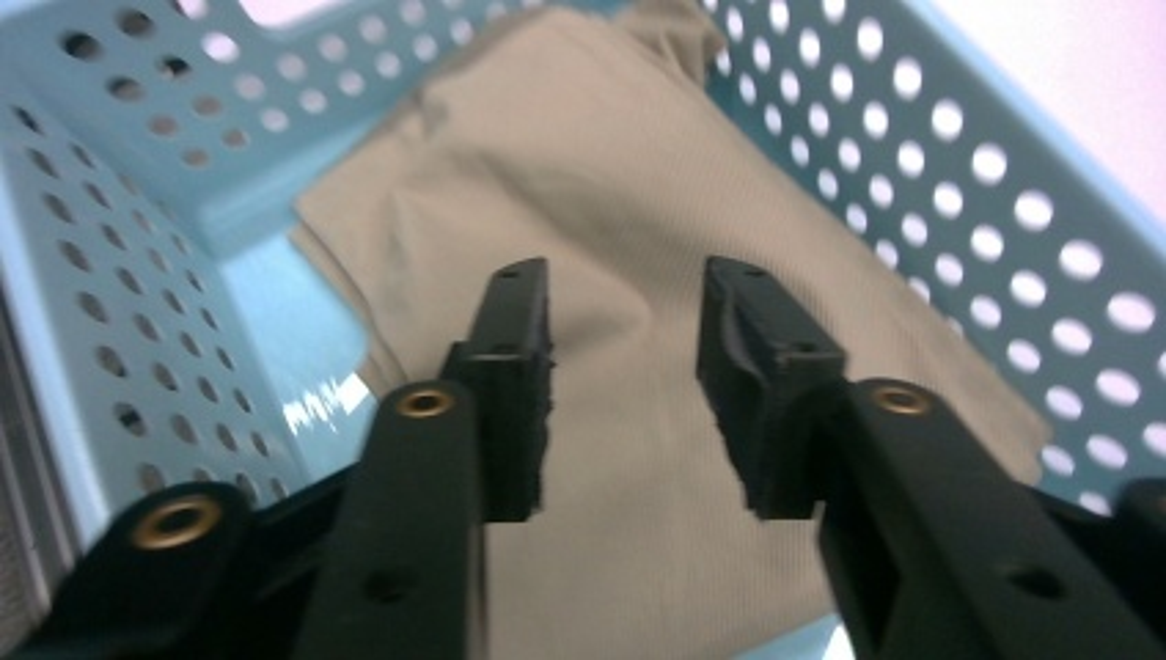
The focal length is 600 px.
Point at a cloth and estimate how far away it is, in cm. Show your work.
Position in the image: (559, 155)
Edge pixels: (460, 55), (816, 614)
Size in the image = sqrt((816 - 460)^2 + (614 - 55)^2) = 663 px
Actual size: about 21.9 cm
Depth = focal length * actual size / size in the image = 600 * 21.9 / 663 = 19.8 cm
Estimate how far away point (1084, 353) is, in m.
0.15
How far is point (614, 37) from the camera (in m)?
0.21
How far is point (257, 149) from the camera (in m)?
0.21
